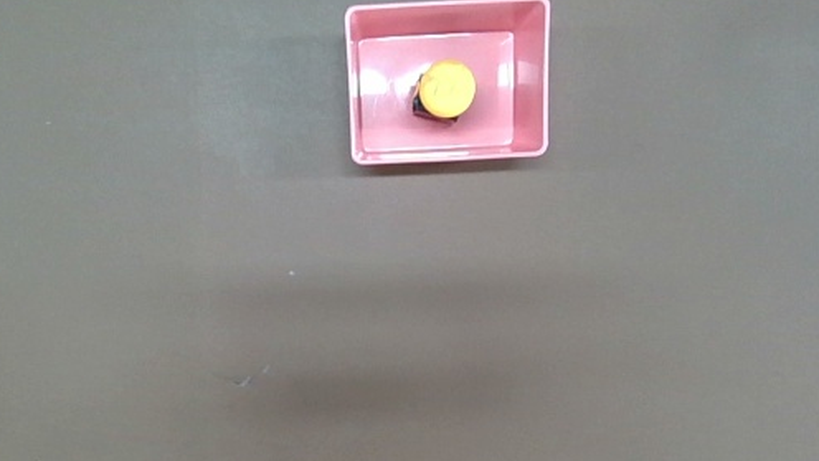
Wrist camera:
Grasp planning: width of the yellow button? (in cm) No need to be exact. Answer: About 4 centimeters
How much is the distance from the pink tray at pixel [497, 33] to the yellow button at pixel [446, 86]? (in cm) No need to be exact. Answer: About 11 centimeters
